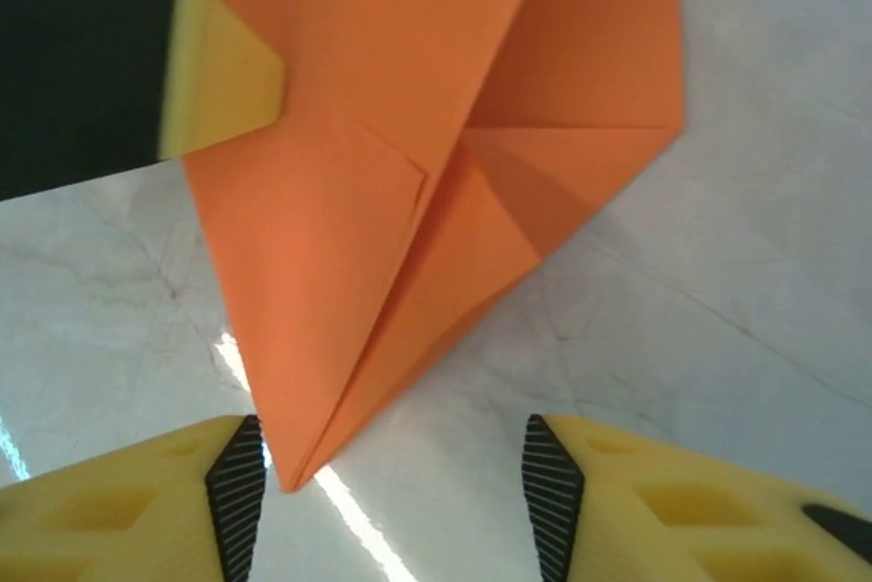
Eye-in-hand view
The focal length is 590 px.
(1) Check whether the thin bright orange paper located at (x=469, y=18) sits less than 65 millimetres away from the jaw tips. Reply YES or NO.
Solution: NO
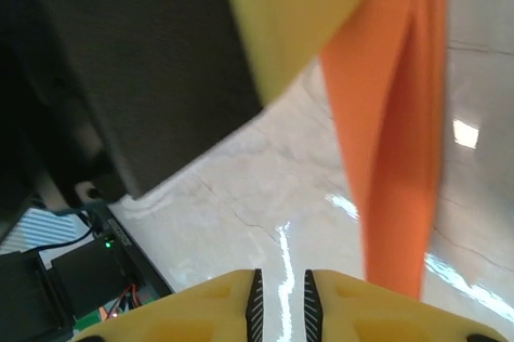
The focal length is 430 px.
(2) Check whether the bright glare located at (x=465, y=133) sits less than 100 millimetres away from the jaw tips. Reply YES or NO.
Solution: YES
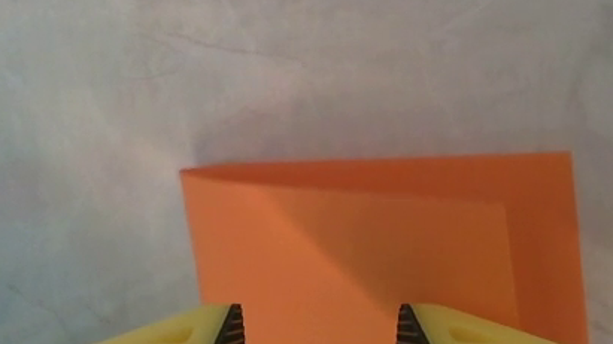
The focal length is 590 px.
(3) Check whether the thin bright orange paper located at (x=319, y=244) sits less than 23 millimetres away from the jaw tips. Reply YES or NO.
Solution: NO
